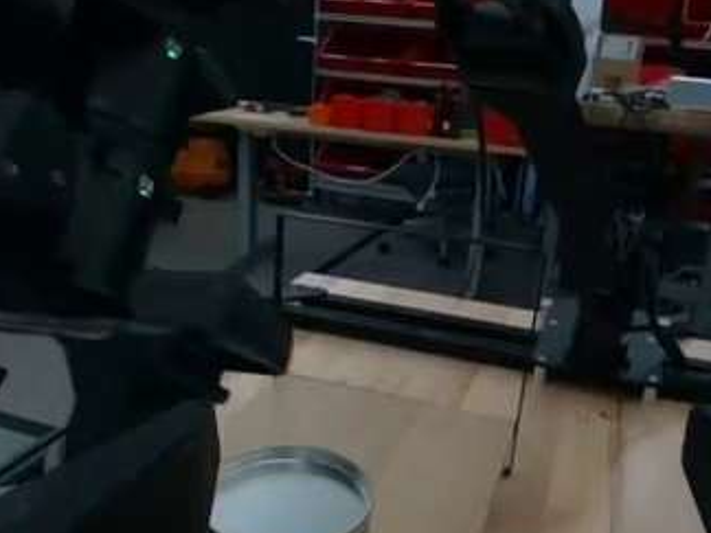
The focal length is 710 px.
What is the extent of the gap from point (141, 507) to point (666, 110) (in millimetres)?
2827

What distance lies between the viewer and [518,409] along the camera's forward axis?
64.9cm

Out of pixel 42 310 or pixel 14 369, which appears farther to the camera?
pixel 14 369

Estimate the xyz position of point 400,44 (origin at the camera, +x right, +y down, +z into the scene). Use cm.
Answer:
(28.0, -133.6, 440.4)

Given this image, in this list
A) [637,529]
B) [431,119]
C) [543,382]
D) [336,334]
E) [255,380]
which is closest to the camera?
[637,529]

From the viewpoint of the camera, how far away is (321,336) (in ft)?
2.60

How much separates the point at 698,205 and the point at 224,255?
92.97 inches

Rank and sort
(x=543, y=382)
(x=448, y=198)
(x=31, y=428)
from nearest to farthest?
(x=543, y=382) → (x=31, y=428) → (x=448, y=198)

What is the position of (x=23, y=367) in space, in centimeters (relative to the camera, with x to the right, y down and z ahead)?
(-126.7, 39.0, 277.5)

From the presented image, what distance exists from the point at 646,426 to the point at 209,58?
0.52 meters

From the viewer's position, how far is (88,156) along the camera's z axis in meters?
0.26

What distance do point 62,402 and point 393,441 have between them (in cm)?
229.8

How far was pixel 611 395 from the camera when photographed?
688mm

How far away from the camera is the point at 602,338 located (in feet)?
2.30

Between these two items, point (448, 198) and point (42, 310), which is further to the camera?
point (448, 198)

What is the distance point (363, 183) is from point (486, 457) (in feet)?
11.38

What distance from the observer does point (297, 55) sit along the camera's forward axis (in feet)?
15.02

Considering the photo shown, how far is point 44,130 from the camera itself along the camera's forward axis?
0.751 feet

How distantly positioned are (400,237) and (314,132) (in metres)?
0.93

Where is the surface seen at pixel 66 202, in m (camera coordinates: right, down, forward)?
(-0.093, -0.020, 0.239)

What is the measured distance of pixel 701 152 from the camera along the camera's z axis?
2.96 metres

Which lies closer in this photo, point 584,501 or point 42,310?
point 42,310

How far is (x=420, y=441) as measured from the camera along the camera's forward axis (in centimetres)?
50.3
